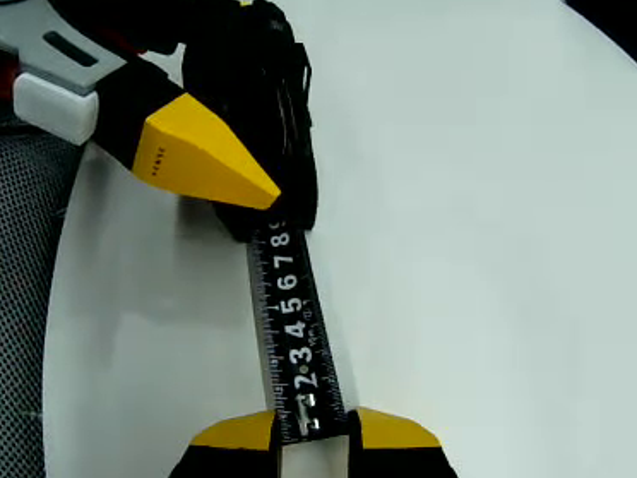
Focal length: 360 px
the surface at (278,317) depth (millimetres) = 122
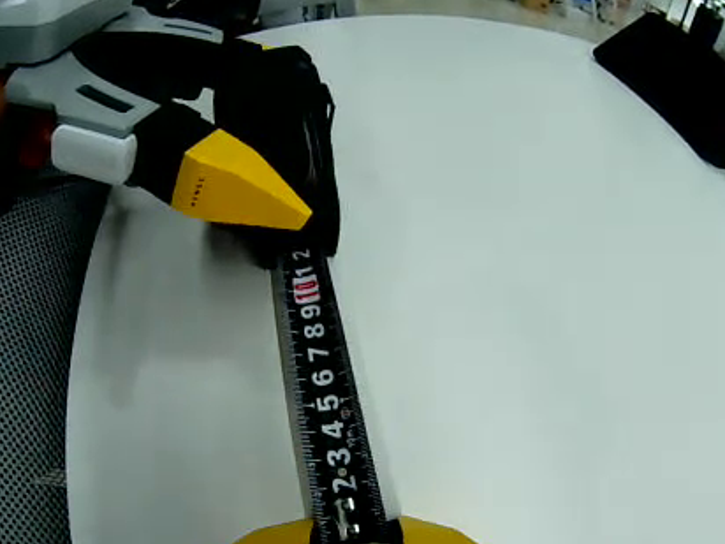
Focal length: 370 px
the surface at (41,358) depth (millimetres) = 153
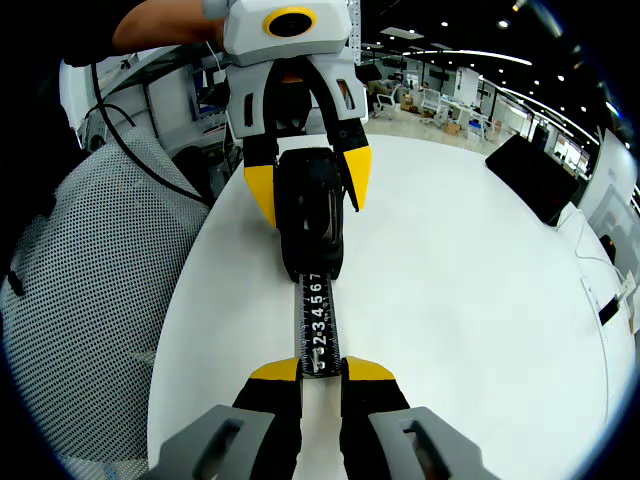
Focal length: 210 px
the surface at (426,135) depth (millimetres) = 2540
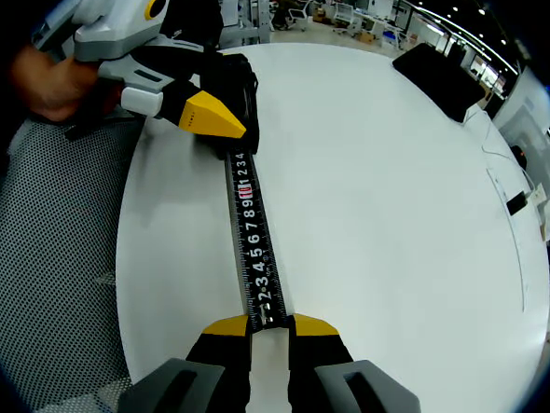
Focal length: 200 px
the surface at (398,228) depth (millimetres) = 153
